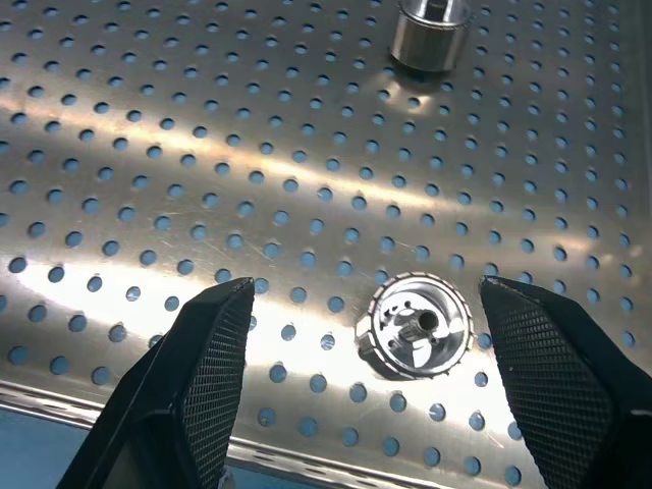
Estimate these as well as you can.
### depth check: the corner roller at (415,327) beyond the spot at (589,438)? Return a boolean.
true

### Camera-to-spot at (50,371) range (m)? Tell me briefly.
0.185 m from the camera.

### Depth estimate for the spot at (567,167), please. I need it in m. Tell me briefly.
I'd estimate 0.250 m.

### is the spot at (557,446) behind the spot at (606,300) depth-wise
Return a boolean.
false

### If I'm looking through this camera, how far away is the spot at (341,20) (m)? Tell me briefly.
0.272 m or so.

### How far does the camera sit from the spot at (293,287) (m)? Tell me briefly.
The depth is 0.207 m.

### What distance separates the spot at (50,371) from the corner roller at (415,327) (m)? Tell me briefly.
~0.169 m

